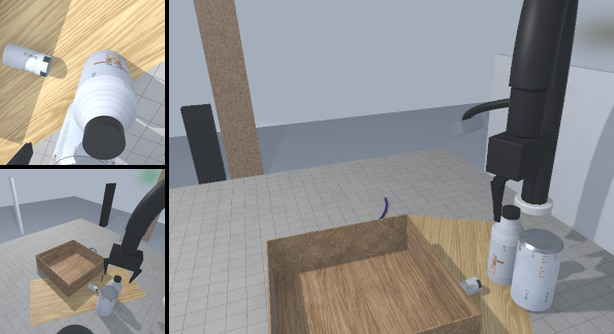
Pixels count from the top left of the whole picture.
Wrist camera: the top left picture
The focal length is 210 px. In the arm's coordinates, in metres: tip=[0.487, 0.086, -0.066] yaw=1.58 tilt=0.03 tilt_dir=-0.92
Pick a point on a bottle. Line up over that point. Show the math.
Bottle: pixel (104, 104)
Going straight down, the gripper lands at: (99, 138)
Gap right in the picture ≈ 0.003 m
Gap up in the picture ≈ 0.023 m
Picture right, in the arm's axes = (cos(yaw), sin(yaw)) = (cos(1.58), sin(1.58)) = (-0.009, 1.000)
Picture up, in the arm's axes = (-sin(yaw), cos(yaw)) = (-1.000, -0.009)
Move = gap right × picture right + gap up × picture up = 0.003 × (-0.009, 1.000) + 0.023 × (-1.000, -0.009) = (-0.023, 0.003) m
Goal = tip + move = (0.487, 0.086) + (-0.023, 0.003) = (0.464, 0.089) m
Length of the move = √((-0.023)² + 0.003²) = 0.023 m
Lined up before moving (within 0.02 m)? 0.023 ≥ 0.02, so no
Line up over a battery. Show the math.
Battery: pixel (27, 60)
Going straight down, the gripper lands at: (99, 138)
Gap right in the picture ≈ -0.085 m
Gap up in the picture ≈ 0.026 m
Picture right, in the arm's axes = (cos(yaw), sin(yaw)) = (cos(1.58), sin(1.58)) = (-0.009, 1.000)
Picture up, in the arm's axes = (-sin(yaw), cos(yaw)) = (-1.000, -0.009)
Move = gap right × picture right + gap up × picture up = -0.085 × (-0.009, 1.000) + 0.026 × (-1.000, -0.009) = (-0.025, -0.085) m
Goal = tip + move = (0.487, 0.086) + (-0.025, -0.085) = (0.462, 0.001) m
Length of the move = √((-0.025)² + (-0.085)²) = 0.089 m
Lined up before moving (within 0.02 m)? 0.089 ≥ 0.02, so no
